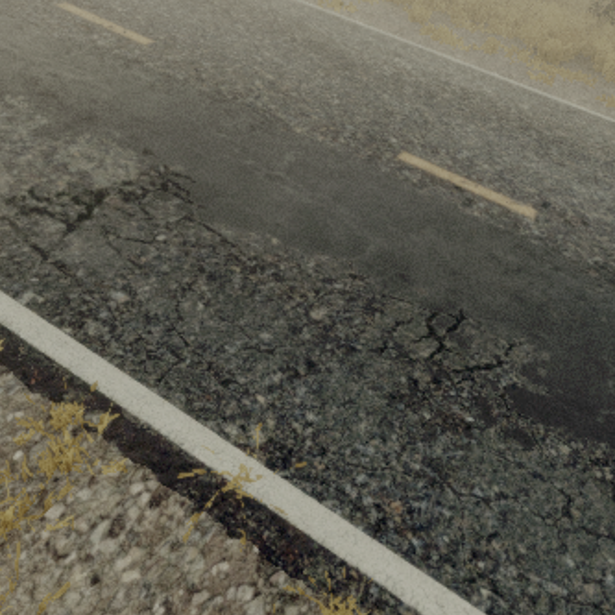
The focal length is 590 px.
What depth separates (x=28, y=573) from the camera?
3255mm

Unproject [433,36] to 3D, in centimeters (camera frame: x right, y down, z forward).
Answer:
(217, -469, 943)

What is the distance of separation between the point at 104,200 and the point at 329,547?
3.17 metres

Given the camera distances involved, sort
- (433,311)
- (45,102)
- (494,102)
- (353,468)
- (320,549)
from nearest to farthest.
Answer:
1. (320,549)
2. (353,468)
3. (433,311)
4. (45,102)
5. (494,102)

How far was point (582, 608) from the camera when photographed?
3.21 meters

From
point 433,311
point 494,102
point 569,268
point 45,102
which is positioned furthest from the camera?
point 494,102

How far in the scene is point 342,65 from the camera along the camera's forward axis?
748cm

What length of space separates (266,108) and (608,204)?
3.83 meters

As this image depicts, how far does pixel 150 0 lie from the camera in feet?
26.4

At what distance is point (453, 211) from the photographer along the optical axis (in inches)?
212

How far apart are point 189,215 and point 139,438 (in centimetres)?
194

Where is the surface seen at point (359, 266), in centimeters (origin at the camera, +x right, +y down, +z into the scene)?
(43, -34, 471)

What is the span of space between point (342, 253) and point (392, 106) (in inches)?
115

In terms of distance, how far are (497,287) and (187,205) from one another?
2.65 m

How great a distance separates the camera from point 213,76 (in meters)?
6.63

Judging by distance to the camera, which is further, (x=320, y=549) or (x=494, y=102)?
(x=494, y=102)

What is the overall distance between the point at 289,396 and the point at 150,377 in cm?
86

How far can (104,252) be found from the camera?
4.53m

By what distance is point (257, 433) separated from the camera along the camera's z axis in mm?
3581

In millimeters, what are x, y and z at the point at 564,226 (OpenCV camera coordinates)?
(2500, -790, 5465)

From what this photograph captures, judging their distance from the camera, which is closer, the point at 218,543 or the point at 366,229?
the point at 218,543

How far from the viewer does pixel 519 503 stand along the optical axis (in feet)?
11.6

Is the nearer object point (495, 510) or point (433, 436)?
point (495, 510)
